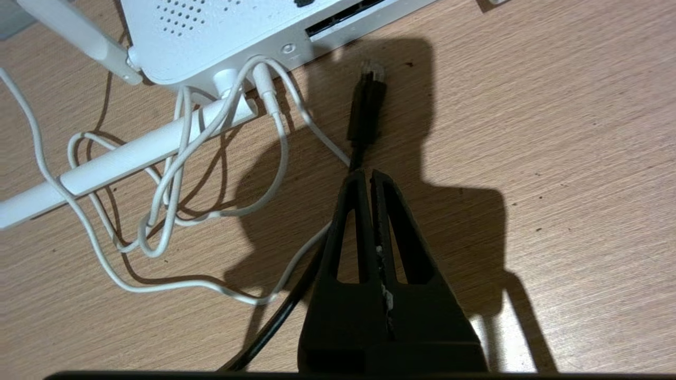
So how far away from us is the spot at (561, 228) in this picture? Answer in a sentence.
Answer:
The camera is separated from the spot at (561, 228) by 6.0 inches.
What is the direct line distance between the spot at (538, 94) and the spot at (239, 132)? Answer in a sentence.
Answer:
The segment joining the spot at (538, 94) and the spot at (239, 132) has a length of 6.0 inches.
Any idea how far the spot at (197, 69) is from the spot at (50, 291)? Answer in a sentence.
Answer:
The distance from the spot at (197, 69) to the spot at (50, 291) is 6.9 inches.
